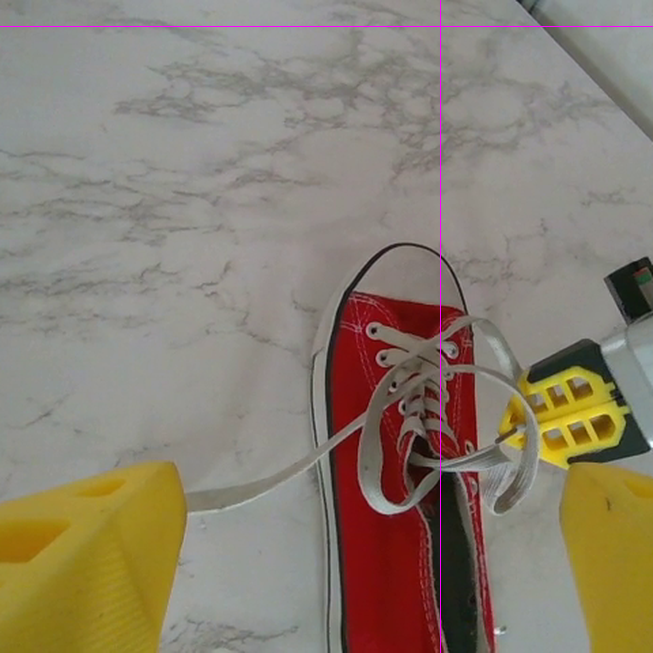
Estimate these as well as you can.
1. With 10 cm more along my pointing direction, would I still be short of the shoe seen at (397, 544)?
No.
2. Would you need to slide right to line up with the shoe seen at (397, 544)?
Yes.
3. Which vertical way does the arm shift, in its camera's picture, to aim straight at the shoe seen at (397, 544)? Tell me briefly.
Move the hand down.
